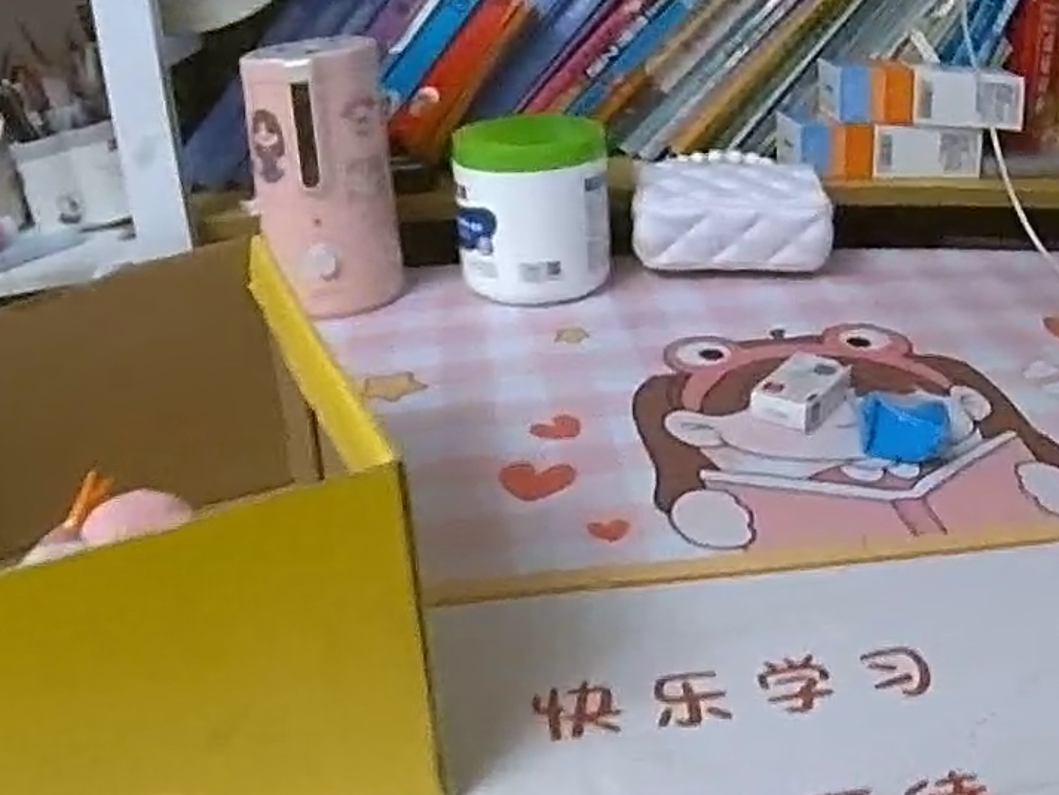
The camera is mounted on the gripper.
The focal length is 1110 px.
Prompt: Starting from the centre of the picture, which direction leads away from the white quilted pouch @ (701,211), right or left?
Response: left

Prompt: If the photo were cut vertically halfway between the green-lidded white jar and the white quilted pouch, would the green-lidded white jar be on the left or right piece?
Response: left

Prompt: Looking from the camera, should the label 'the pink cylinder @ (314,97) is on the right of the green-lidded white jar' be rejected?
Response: yes

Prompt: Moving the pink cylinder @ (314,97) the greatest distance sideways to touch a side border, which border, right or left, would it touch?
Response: right

